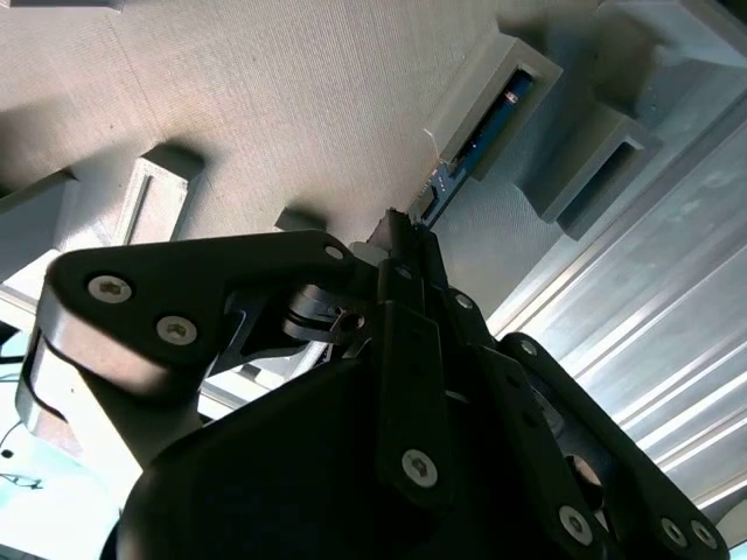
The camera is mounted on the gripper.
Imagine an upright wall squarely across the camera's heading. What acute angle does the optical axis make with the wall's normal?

57°.

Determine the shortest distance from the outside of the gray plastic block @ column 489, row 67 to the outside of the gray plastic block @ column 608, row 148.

20 millimeters.

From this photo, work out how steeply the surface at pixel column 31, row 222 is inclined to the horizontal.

86°.

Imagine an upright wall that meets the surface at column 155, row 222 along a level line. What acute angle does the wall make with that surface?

87°.

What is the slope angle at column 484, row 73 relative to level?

87°.

